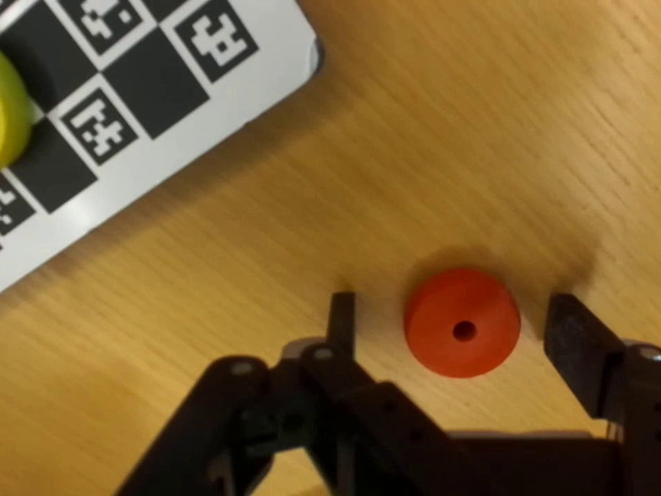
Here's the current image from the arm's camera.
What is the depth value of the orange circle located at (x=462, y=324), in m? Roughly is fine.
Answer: 0.16 m
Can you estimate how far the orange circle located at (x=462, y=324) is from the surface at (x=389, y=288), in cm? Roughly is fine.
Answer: 3 cm
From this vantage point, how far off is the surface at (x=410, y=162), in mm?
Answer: 149 mm
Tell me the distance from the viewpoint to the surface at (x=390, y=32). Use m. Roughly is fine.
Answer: 0.14 m
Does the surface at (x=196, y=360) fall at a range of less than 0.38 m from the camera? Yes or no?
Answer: Yes
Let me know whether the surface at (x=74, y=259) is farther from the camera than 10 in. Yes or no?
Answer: No
